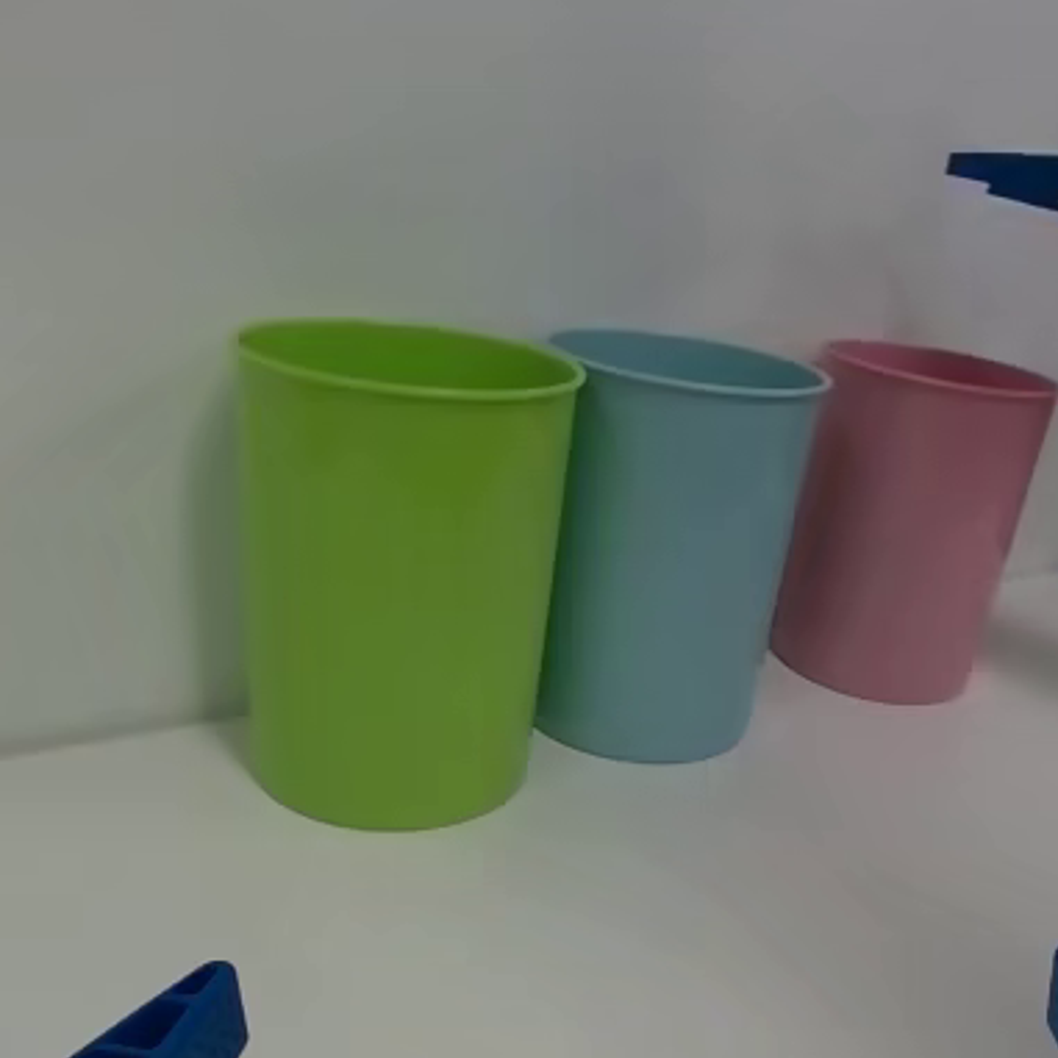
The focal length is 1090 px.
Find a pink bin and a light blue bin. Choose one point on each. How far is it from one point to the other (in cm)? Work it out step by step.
Pink bin: pixel (909, 515), depth ≈ 65.2 cm
Light blue bin: pixel (681, 490), depth ≈ 52.2 cm
Gap in the image plane ≈ 13.9 cm
Depth gap = 65.2 - 52.2 = 13.0 cm
Total distance = sqrt(gap in the image plane^2 + depth gap^2) = sqrt(13.9^2 + 13.0^2) = 19.0 cm
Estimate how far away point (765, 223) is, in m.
0.662
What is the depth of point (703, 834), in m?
0.549
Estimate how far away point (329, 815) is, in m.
0.514
